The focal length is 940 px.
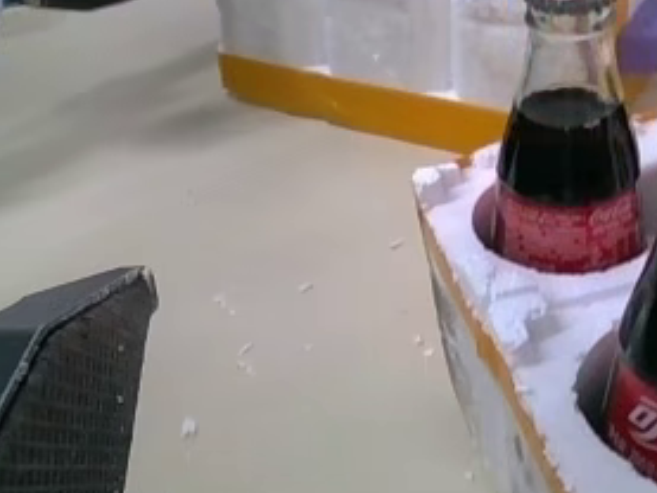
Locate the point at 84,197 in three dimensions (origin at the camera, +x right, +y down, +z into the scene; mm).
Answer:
(-143, -29, 552)

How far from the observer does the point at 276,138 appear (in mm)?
583

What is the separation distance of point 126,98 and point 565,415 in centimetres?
46.1

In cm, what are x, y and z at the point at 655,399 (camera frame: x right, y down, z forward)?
(8.3, 3.9, 23.5)

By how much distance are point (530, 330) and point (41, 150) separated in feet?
1.353

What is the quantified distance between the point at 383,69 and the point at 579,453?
0.334 metres

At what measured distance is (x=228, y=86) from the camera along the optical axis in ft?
2.039

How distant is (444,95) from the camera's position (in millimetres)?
525

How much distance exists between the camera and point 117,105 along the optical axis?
0.636 meters

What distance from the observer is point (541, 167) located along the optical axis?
0.972ft

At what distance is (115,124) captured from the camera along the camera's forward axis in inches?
24.24

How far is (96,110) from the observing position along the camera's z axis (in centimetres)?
63.3

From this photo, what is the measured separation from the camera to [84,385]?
0.263 feet

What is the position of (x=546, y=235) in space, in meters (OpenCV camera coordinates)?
(0.071, -0.003, 0.305)

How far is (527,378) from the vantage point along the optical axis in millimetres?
268
